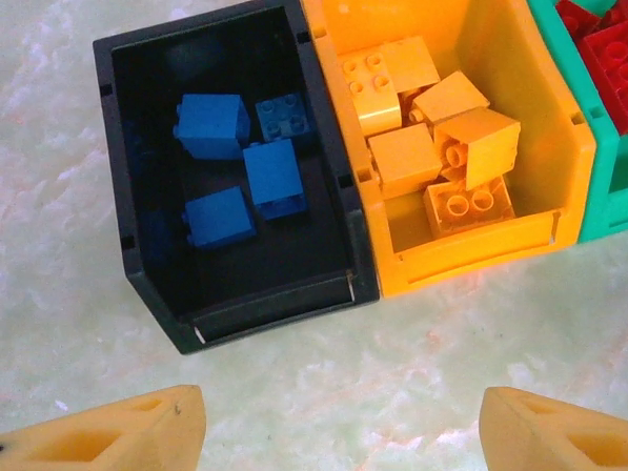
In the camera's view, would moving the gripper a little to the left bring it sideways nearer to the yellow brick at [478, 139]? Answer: no
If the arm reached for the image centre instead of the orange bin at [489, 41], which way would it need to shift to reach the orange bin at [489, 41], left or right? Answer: right
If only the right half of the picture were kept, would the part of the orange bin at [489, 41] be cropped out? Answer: no
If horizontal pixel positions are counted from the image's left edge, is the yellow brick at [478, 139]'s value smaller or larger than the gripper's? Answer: larger
